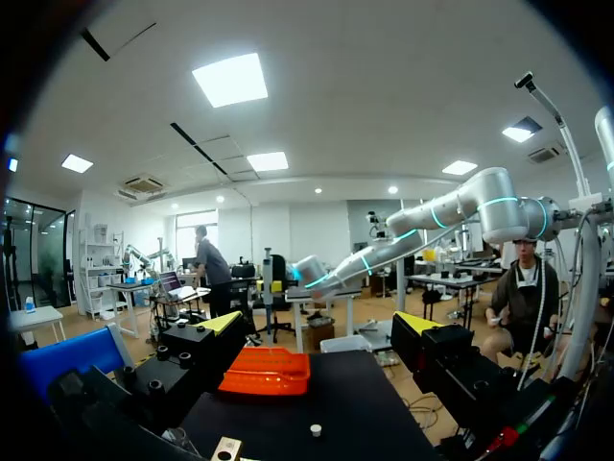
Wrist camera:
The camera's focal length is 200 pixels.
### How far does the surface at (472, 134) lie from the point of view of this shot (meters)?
2.03 m

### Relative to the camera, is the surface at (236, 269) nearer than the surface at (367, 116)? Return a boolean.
False

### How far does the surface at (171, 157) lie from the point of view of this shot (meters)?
2.28 m

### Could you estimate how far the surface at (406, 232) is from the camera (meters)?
0.70 m

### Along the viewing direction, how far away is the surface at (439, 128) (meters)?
2.08 m

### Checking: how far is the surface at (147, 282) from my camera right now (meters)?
2.27 m

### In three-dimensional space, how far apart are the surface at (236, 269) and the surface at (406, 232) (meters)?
2.31 m

